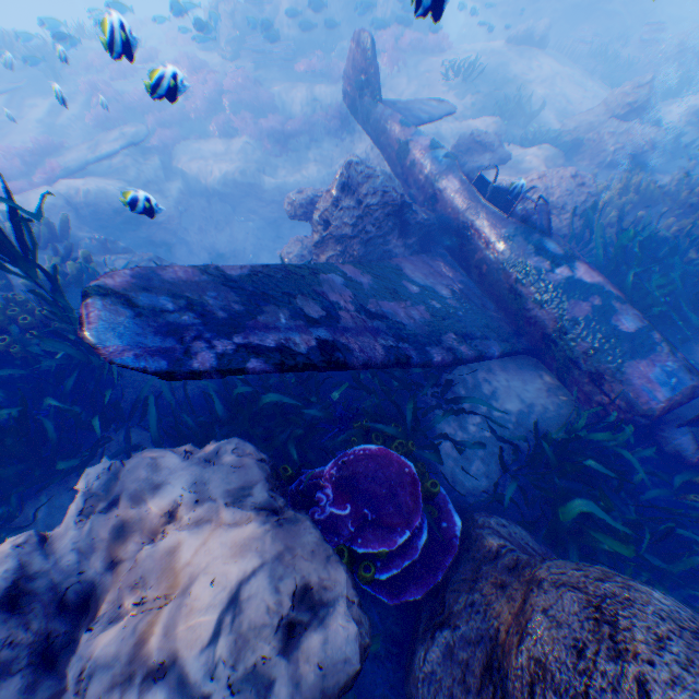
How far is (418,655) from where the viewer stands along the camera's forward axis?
2.97m

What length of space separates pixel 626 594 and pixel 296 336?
3359 millimetres

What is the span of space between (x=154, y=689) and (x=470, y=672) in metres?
2.21

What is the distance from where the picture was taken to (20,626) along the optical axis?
2438 millimetres

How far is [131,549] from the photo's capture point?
299cm

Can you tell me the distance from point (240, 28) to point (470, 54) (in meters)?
11.0

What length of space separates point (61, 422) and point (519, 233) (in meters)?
7.50

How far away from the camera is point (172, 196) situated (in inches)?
518

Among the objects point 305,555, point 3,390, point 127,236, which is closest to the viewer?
point 305,555

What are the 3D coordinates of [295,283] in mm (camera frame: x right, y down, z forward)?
(-727, -888, 4699)

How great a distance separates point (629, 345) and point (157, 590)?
5.93m

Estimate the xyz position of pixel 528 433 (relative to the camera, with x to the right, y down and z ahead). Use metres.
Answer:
(2.56, 1.20, 5.00)

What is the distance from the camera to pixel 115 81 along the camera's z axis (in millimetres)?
16594

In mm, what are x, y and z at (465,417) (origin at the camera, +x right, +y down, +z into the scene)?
(1694, 994, 5090)

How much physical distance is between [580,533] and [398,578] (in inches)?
96.7

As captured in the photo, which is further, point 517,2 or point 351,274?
point 517,2

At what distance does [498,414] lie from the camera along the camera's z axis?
202 inches

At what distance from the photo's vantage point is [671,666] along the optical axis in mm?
1985

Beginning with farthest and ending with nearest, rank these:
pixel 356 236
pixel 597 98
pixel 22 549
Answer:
1. pixel 597 98
2. pixel 356 236
3. pixel 22 549

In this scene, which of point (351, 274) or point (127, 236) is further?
point (127, 236)

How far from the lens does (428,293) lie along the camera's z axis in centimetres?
609

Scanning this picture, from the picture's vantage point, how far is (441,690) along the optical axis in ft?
8.84
